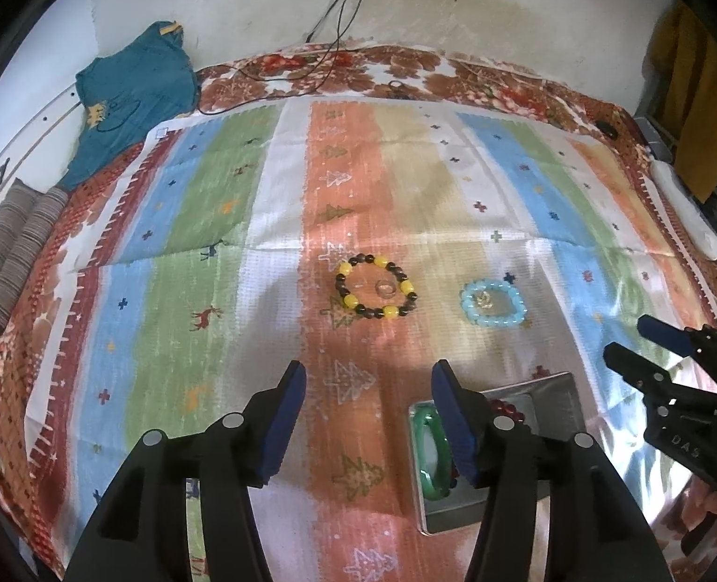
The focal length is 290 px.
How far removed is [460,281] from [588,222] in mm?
308

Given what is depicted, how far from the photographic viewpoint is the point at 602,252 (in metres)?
0.328

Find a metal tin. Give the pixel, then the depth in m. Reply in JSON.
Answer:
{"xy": [555, 400], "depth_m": 0.187}

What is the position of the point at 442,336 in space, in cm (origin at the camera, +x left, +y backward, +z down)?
(-8.0, -26.2, 4.3)

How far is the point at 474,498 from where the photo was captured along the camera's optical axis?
0.178 meters

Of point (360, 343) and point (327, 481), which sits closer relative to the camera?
point (327, 481)

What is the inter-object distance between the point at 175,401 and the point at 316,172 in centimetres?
33.0

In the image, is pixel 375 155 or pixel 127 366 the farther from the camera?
pixel 375 155

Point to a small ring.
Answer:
(384, 288)

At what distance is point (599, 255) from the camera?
0.325 metres

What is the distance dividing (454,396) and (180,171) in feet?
1.684

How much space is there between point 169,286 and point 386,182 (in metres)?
0.304

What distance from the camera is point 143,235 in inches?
12.52

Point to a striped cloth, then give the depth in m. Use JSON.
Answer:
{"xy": [223, 222], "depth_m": 0.323}

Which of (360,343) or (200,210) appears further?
(200,210)

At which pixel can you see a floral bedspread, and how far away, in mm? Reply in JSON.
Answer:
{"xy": [316, 68], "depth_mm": 598}

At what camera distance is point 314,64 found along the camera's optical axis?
61.1 centimetres

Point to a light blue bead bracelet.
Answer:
(492, 303)

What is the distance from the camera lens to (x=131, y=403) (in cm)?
20.3

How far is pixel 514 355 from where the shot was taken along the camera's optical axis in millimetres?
250

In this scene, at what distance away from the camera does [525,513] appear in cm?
4.0

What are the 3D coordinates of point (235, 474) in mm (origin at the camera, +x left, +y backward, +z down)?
(30, -55, 44)

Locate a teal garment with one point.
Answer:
(134,96)
